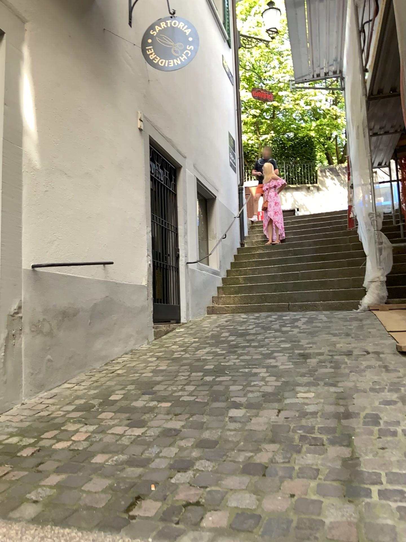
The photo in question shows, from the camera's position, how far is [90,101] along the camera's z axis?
3932mm

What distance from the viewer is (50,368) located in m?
3.14

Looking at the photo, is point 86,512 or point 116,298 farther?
point 116,298

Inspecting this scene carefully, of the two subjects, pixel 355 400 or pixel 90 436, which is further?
pixel 355 400

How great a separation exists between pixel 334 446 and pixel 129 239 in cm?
304

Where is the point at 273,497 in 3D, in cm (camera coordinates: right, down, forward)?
(23, 75, 148)

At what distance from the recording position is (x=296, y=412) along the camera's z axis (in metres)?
2.26

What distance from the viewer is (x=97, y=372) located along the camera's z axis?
11.4 ft

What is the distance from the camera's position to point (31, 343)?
117 inches

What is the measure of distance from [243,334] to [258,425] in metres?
2.51

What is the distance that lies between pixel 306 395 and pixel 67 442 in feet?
4.18

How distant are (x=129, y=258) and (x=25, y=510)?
300cm

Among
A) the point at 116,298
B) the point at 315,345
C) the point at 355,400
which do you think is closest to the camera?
the point at 355,400

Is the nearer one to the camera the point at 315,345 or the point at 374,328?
the point at 315,345

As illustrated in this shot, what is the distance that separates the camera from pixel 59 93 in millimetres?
3475

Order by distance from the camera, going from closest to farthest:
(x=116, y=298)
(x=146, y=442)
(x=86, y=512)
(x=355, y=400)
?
(x=86, y=512) < (x=146, y=442) < (x=355, y=400) < (x=116, y=298)

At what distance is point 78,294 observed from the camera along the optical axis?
3.55m

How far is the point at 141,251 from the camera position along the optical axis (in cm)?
467

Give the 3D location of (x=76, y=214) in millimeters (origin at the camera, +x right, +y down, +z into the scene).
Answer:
(-1019, -443, 3600)

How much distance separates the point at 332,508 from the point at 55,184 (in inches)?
111

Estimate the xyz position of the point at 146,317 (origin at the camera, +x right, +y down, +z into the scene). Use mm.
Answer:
(-607, 504, 4723)

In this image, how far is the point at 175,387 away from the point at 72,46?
2.84m

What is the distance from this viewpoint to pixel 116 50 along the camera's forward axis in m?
4.43
